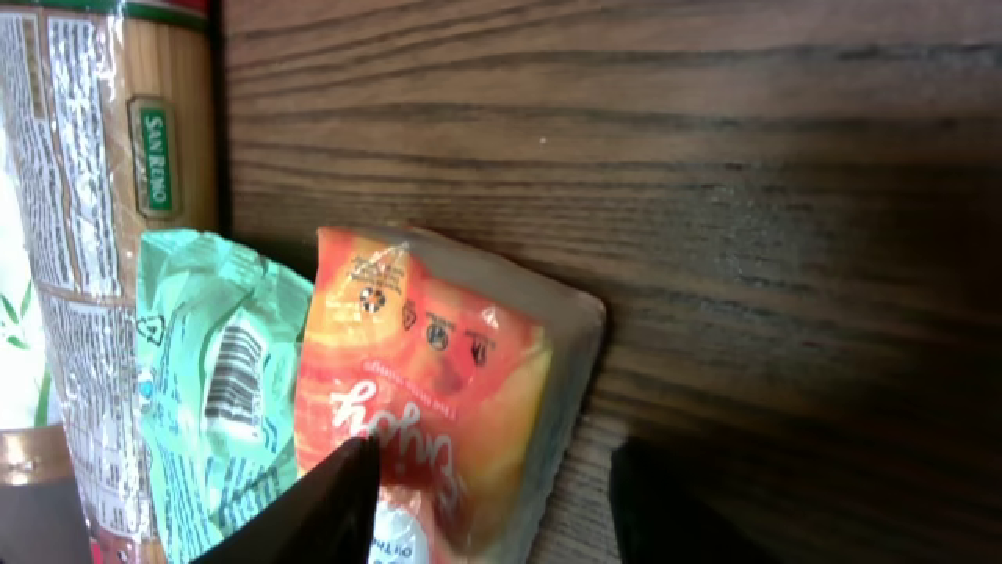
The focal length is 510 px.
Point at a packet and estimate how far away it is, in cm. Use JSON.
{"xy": [450, 345], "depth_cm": 8.3}
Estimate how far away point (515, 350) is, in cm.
7.8
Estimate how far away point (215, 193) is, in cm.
15.7
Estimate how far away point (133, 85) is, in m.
0.136
